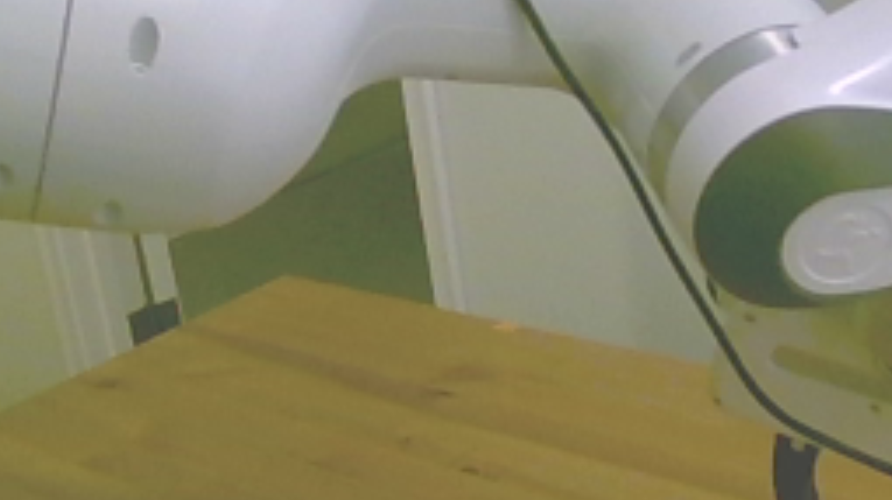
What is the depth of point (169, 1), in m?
0.372
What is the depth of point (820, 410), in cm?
61.2
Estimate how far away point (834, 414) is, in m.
0.610
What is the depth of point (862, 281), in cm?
47.5
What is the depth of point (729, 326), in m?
0.614
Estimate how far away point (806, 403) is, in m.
0.614
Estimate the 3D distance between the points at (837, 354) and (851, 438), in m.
0.044
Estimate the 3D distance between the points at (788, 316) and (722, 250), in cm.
14.0
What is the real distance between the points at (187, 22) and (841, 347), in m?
0.342
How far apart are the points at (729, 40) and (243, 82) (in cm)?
19.2
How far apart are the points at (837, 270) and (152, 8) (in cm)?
24.7
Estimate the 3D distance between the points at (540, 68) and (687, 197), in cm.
10.0
